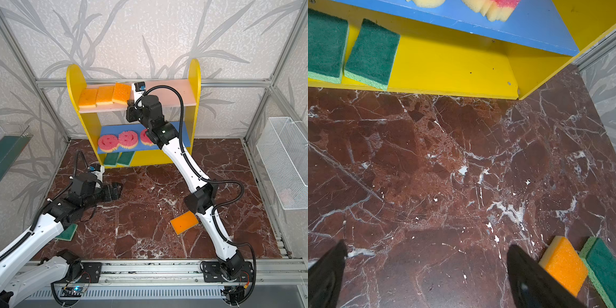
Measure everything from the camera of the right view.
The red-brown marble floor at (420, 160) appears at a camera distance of 30.3 cm.
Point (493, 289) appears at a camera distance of 29.9 cm.
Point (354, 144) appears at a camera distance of 25.2 cm.
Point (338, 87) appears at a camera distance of 26.2 cm.
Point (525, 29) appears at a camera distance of 31.9 cm.
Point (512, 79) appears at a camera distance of 50.0 cm.
